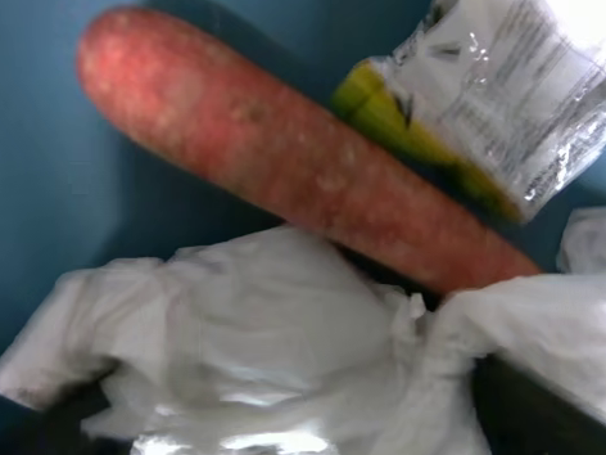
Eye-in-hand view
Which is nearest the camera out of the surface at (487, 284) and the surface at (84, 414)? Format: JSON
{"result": "surface at (84, 414)"}
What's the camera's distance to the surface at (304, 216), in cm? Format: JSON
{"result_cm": 8.4}
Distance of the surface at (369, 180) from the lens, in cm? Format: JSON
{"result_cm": 8.3}
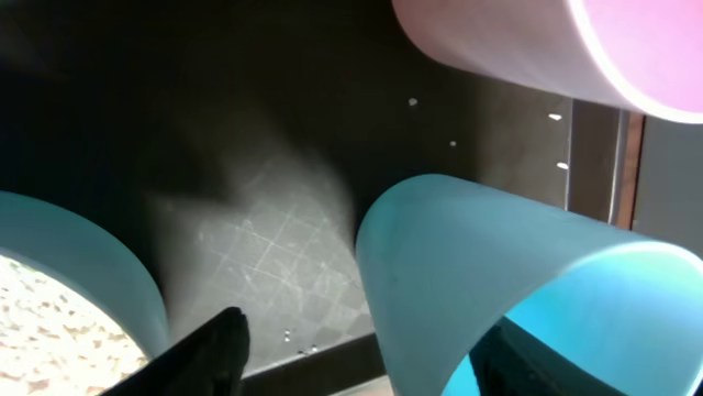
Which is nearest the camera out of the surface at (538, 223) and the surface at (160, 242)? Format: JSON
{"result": "surface at (538, 223)"}
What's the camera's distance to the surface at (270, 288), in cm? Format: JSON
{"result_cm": 14.2}
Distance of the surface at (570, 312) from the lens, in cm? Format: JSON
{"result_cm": 11.3}
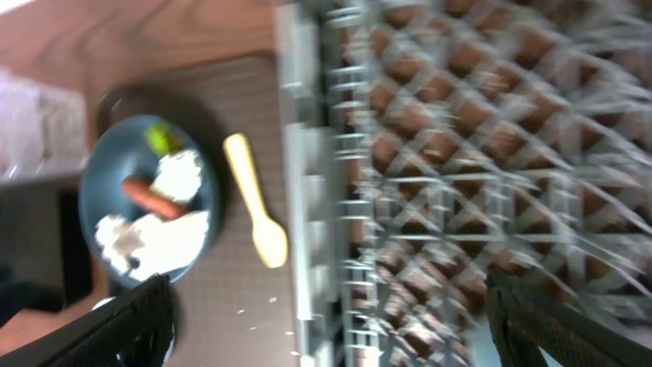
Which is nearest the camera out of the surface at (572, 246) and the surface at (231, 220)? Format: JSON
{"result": "surface at (572, 246)"}
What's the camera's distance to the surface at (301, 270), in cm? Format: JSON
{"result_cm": 26.5}
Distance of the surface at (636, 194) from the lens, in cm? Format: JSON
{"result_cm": 25.9}
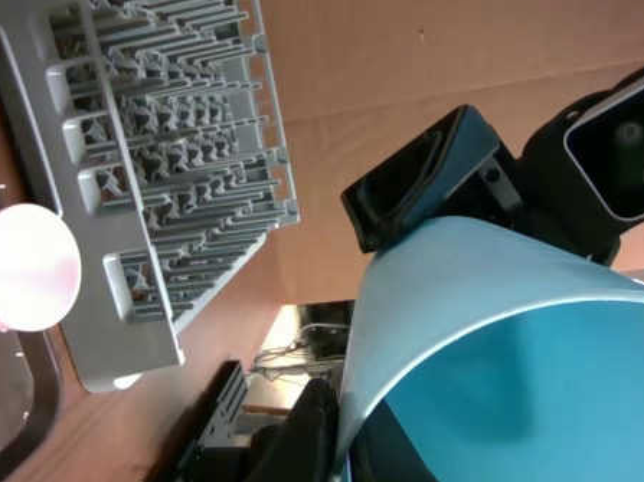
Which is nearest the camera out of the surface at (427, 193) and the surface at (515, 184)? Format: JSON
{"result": "surface at (427, 193)"}
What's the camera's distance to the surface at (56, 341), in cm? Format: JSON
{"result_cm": 40.5}
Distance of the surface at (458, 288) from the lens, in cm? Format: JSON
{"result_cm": 7.5}
